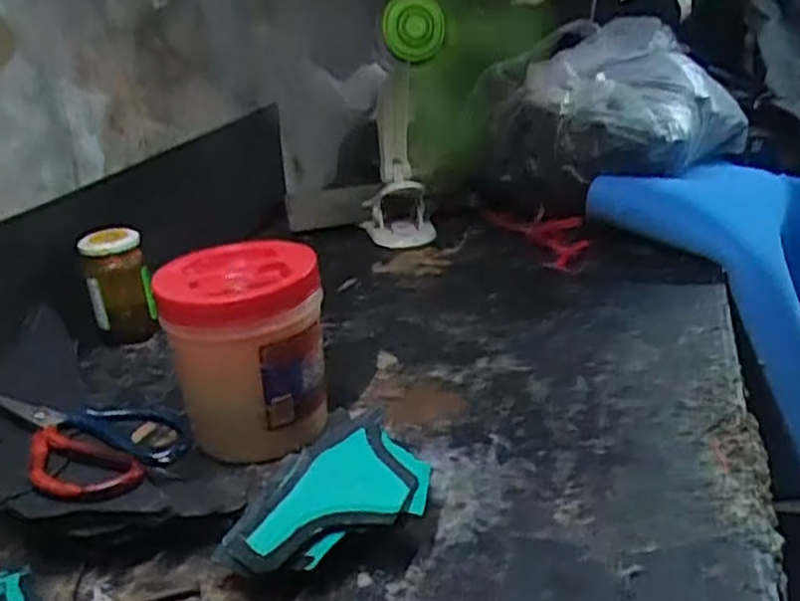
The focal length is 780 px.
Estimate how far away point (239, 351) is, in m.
0.555
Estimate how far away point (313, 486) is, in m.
0.489
